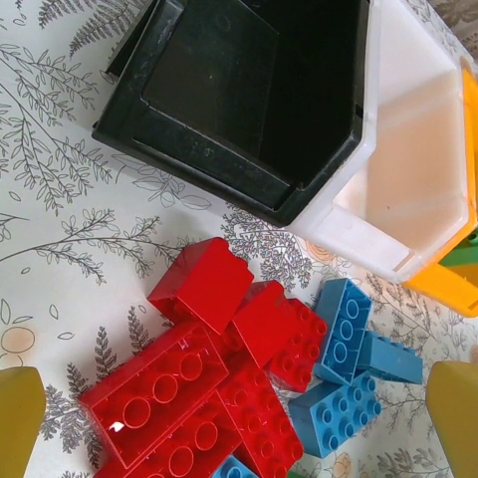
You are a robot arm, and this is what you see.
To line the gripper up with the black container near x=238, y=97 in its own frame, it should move 0.5 centimeters right and 4.4 centimeters up.
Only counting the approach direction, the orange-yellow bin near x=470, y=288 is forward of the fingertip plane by 20.8 centimeters.
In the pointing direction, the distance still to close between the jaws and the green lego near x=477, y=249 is 20.8 centimeters.
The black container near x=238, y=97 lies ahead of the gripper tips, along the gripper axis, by 21.1 centimeters.
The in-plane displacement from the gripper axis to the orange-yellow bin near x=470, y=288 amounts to 20.5 centimeters right and 10.9 centimeters down.
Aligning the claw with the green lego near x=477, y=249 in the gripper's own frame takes 20.0 centimeters right and 7.1 centimeters down.
